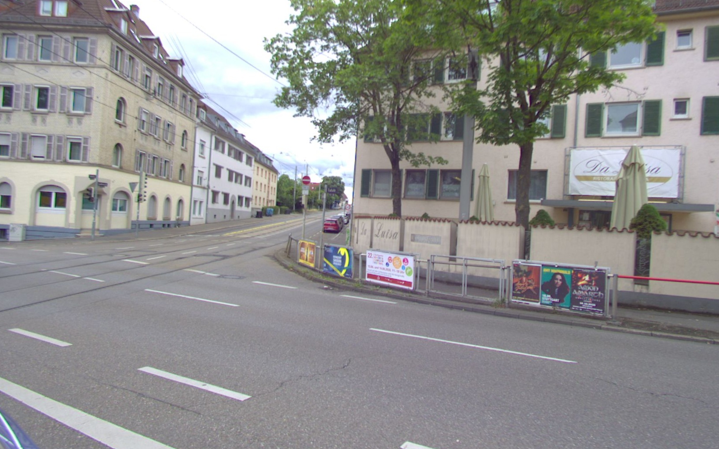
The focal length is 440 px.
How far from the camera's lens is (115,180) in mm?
29661

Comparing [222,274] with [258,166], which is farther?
[258,166]

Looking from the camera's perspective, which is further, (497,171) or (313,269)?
(497,171)

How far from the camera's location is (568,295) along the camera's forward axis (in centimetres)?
901

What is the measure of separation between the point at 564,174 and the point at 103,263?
746 inches

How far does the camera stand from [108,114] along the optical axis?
2823 cm

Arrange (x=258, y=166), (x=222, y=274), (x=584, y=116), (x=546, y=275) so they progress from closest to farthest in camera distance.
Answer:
1. (x=546, y=275)
2. (x=222, y=274)
3. (x=584, y=116)
4. (x=258, y=166)

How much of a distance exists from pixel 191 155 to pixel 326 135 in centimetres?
2677

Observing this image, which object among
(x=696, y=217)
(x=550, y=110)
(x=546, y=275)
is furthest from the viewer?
(x=696, y=217)

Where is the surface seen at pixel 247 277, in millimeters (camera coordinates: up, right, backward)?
(-1584, -3430, -13470)

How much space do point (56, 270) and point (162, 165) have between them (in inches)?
997

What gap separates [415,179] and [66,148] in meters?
22.3

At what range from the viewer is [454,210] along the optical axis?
22004mm

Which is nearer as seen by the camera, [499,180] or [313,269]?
[313,269]

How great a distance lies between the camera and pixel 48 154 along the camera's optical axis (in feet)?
91.1

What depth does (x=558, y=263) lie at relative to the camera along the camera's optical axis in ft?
36.3

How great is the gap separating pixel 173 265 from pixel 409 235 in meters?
8.35

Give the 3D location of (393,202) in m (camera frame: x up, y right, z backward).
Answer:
(1.15, 1.82, -23.49)

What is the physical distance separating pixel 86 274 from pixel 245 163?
4930 cm

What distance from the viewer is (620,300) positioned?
8478 millimetres

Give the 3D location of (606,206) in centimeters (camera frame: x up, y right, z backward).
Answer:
(71, 1011, -1803)

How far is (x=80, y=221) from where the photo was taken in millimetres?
27851

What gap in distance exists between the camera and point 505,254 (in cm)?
1200
